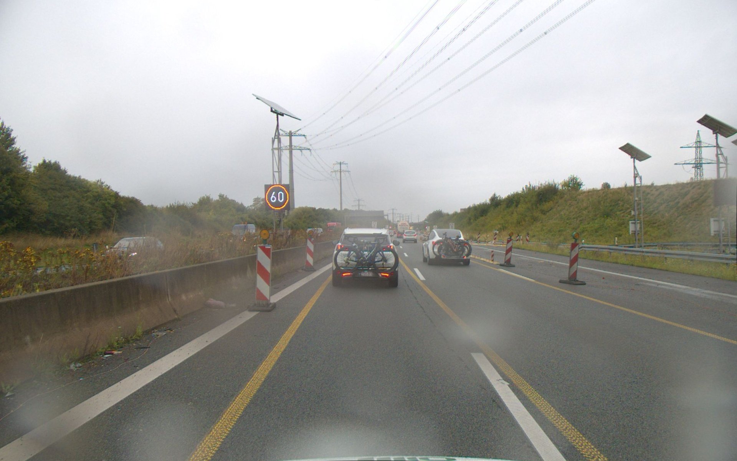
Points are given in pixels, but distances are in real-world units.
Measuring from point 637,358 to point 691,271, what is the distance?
18.5 metres

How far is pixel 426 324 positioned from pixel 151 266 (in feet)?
15.9

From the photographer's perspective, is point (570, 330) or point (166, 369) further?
point (570, 330)

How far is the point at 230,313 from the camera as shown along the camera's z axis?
1156 centimetres

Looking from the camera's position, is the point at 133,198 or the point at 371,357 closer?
the point at 371,357

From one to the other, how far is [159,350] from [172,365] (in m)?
1.00

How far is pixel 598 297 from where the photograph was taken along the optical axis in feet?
47.9

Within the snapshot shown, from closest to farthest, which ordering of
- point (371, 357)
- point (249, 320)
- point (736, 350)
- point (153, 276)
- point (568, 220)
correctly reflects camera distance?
point (371, 357) < point (736, 350) < point (153, 276) < point (249, 320) < point (568, 220)

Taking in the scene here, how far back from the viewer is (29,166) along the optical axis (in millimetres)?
63655

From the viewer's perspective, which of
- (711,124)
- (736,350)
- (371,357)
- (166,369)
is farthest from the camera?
(711,124)

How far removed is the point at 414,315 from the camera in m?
11.4

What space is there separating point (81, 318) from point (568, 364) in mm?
5731

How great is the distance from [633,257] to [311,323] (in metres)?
24.6

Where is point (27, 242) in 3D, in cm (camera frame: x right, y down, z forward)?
(-3182, 133, 5677)

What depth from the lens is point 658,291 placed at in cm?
1622

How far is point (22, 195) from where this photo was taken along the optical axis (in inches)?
2241

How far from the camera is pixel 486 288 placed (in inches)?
663

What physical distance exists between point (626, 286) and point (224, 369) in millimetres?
14086

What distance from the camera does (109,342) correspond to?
7712mm

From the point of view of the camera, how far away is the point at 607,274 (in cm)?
2273

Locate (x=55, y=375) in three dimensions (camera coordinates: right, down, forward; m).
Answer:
(-3.21, 1.42, 6.24)

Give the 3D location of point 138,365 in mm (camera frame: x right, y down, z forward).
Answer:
(-2665, 1491, 6992)

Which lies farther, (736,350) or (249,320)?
(249,320)
